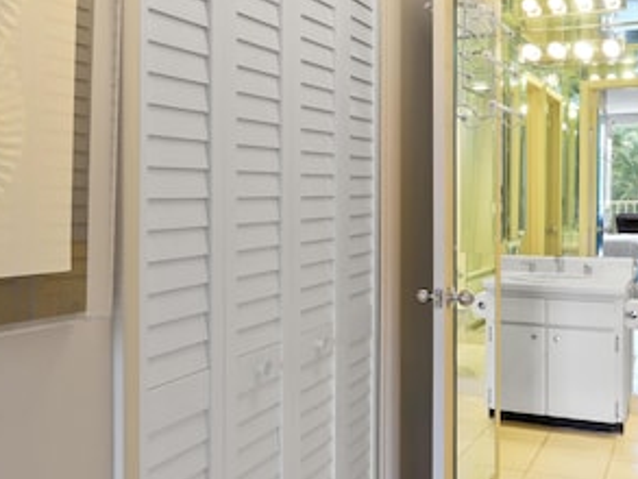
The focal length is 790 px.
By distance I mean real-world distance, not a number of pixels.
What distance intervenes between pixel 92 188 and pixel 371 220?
4.21 ft

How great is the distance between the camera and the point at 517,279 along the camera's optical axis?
4.25 meters

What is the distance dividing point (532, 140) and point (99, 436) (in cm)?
411

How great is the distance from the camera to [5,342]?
1.17 m

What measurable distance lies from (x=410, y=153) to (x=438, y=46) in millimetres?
461

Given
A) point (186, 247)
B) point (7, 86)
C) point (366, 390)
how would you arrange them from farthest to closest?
point (366, 390) > point (186, 247) > point (7, 86)

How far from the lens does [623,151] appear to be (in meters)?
7.05

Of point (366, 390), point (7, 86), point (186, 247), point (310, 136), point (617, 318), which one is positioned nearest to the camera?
point (7, 86)

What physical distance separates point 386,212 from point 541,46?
2974 mm

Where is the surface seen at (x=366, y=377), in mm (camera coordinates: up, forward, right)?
(-432, 2484, 152)

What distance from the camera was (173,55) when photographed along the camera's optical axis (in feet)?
5.02

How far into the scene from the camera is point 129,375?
1418mm

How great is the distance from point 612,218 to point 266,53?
600cm

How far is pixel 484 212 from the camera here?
2.85m

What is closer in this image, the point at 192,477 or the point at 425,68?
the point at 192,477

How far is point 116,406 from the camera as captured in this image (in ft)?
4.60

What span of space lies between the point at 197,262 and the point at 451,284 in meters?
1.10

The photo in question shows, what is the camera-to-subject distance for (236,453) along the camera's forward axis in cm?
179

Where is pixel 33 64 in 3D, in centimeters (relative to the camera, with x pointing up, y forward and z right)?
(25, 115, -41)

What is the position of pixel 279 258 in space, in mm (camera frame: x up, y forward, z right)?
(-45, 1957, -95)

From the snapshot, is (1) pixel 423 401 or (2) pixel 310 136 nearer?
(2) pixel 310 136

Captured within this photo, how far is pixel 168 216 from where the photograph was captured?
1532 mm
